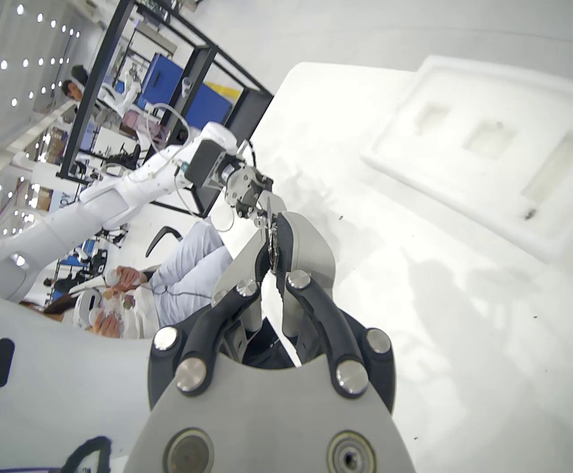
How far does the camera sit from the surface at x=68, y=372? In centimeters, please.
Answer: 30 cm or so.
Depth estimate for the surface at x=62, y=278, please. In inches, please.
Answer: The depth is 156 in.
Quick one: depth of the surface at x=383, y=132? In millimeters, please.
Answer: 377 mm or so.
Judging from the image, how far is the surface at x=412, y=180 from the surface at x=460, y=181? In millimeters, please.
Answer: Best guess: 64 mm.
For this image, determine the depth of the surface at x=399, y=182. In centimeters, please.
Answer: The depth is 38 cm.
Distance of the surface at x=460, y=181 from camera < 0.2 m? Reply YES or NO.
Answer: NO
